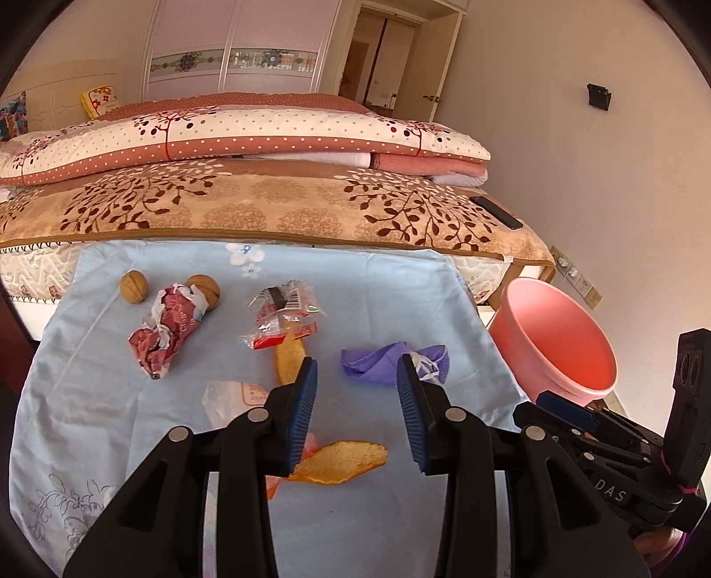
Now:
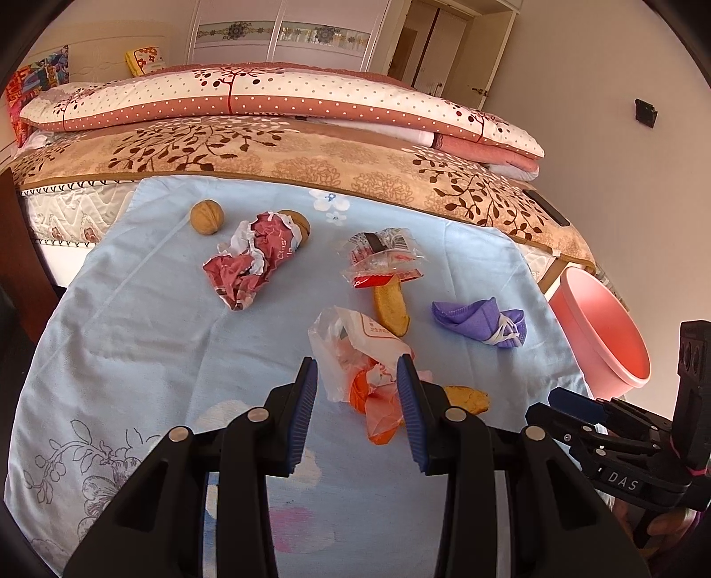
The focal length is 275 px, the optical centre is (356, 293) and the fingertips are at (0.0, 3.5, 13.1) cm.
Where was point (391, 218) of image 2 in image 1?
[306, 262]
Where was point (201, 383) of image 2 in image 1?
[134, 443]
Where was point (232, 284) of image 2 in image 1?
[145, 359]
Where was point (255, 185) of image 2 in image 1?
[177, 246]
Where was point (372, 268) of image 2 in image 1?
[264, 331]
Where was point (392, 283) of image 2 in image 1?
[287, 342]
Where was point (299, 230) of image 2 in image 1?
[204, 297]
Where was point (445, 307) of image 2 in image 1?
[351, 355]
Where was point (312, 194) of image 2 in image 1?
[229, 249]
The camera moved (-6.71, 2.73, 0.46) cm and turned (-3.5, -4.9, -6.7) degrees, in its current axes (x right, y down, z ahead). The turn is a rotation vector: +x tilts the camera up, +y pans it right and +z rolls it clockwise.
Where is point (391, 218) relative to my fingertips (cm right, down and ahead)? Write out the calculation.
In image 1: (306, 262)
Lens distortion: small
Corrected for the turn = (306, 262) rotated by (3.5, 4.9, 6.7) degrees = (334, 241)
Parallax in x = 334 - 391 = -57 px
Pixels from centre = 334 - 356 = -22 px
Depth = (focal length * move right - pixels from centre * move ahead) / parallax = (275 * (-6.71) - (-22) * 0.46) / (-57) = (-1845.25 - (-10.12)) / (-57) = -1835.13 / (-57) = 32.2 cm
Right of the camera ~ 4.3 cm
Down from the camera ~ -9.1 cm
From the fingertips = (right, down, depth) - fingertips = (4.3, -9.1, 32.2) - (0.0, 3.5, 13.1) = (4.3, -12.6, 19.1) cm
Between the fingers? no
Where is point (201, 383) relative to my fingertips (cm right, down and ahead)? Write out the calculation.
In image 1: (134, 443)
Lens distortion: too large to triangulate
Depth by eye ~ 14.1 cm
Right of the camera ~ -9.4 cm
Down from the camera ~ 5.4 cm
From the fingertips = (right, down, depth) - fingertips = (-9.4, 5.4, 14.1) - (0.0, 3.5, 13.1) = (-9.4, 1.9, 1.0) cm
Between the fingers? no
